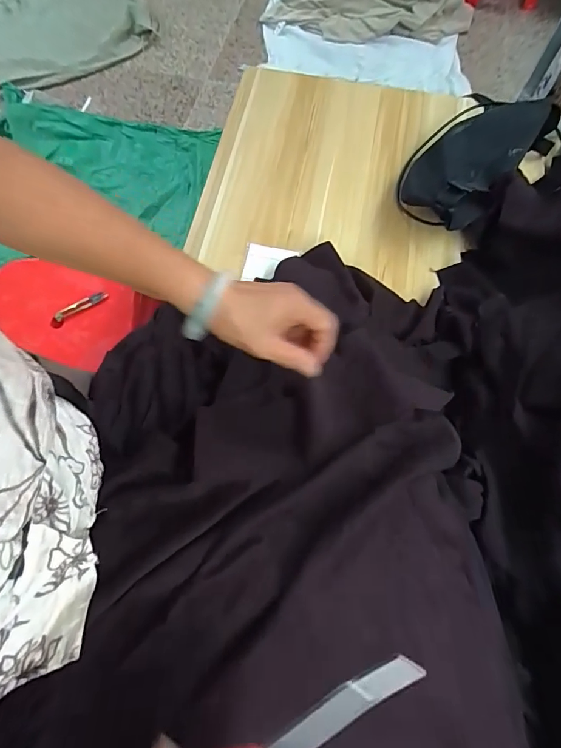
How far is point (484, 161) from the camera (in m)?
0.613
